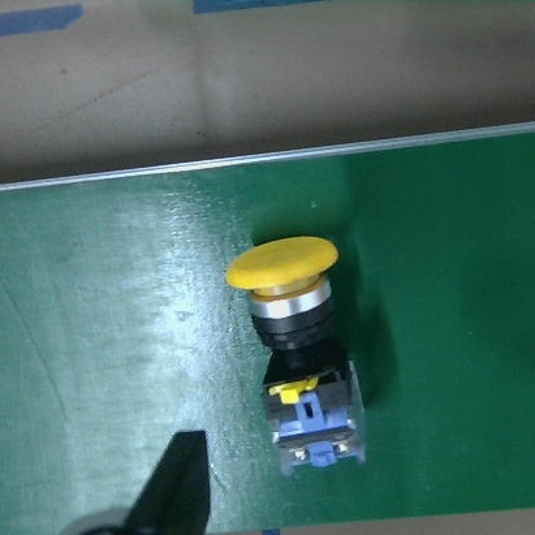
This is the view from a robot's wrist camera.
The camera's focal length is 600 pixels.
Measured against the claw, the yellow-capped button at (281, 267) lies left.
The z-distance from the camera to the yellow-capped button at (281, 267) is 0.201 meters.
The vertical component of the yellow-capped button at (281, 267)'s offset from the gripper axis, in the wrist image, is 0.040 meters up.
